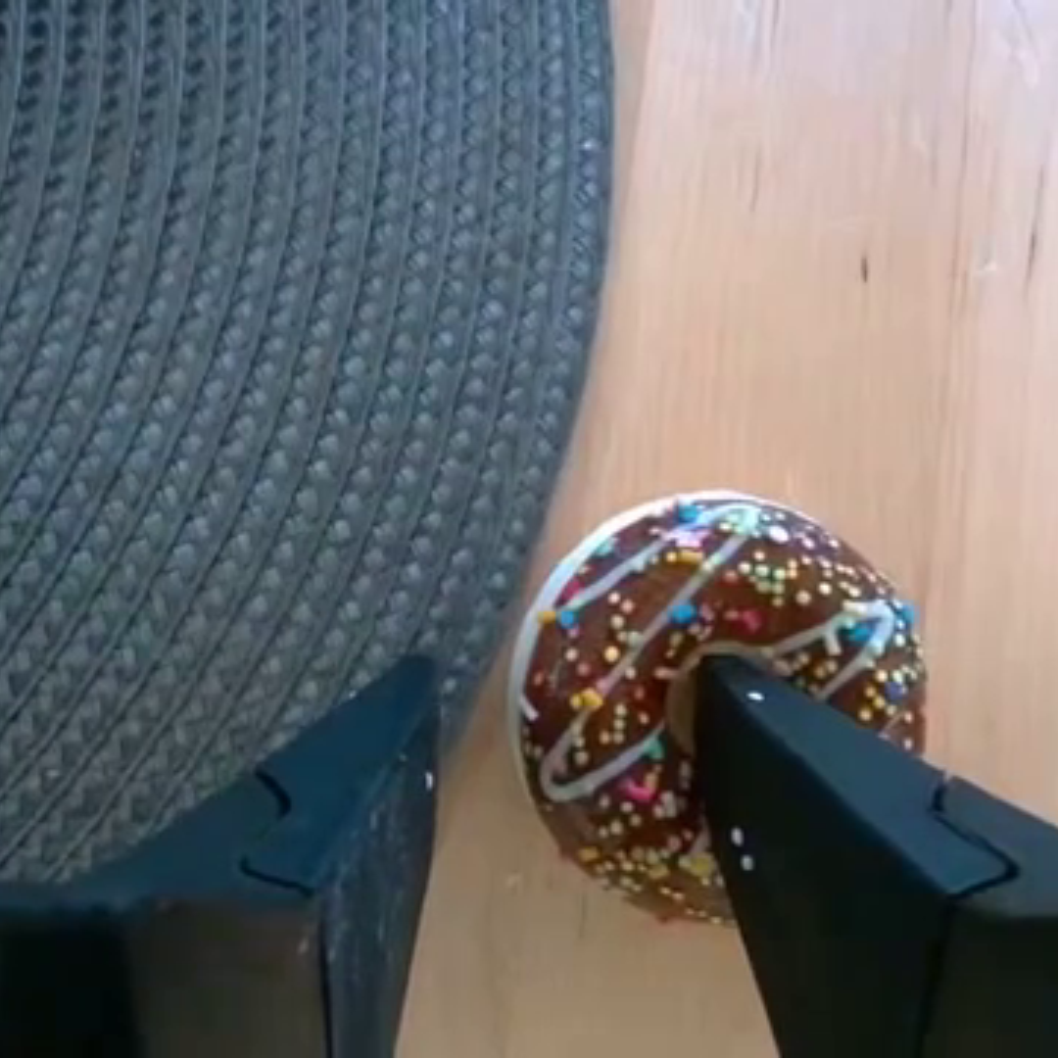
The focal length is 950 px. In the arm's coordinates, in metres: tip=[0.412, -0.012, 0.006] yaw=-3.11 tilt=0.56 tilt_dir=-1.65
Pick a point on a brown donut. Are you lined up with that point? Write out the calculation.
Brown donut: pixel (709, 574)
Where the gripper would land: (575, 704)
Error right in the picture ~ 0.013 m
Error up in the picture ~ 0.014 m
Picture right, in the arm's axes = (cos(yaw), sin(yaw)) = (cos(-3.11), sin(-3.11)) = (-1.000, -0.032)
Picture up, in the arm's axes = (-sin(yaw), cos(yaw)) = (0.032, -1.000)
Move = error right * picture right + error up * picture up = 0.013 * (-1.000, -0.032) + 0.014 * (0.032, -1.000) = (-0.013, -0.014) m
Target = tip + move = (0.412, -0.012) + (-0.013, -0.014) = (0.399, -0.026) m
Length of the move = sqrt((-0.013)**2 + (-0.014)**2) = 0.019 m
Lined up (within 0.02 m)? 0.019 < 0.02, so yes
